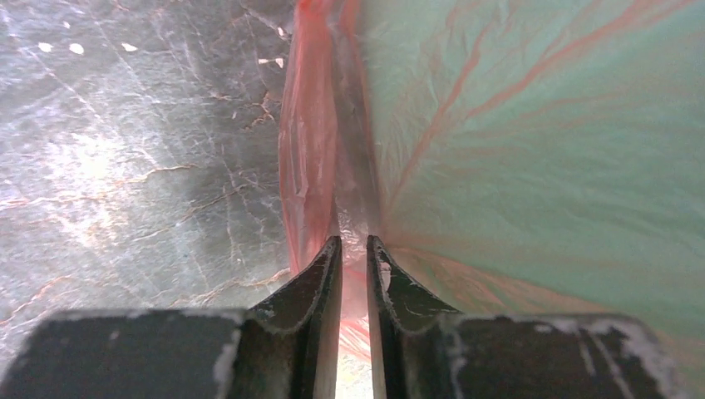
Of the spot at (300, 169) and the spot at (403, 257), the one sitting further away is the spot at (403, 257).
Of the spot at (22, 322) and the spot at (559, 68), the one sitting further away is the spot at (559, 68).
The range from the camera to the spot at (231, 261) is 5.6 in.
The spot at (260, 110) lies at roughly 5.2 in from the camera.
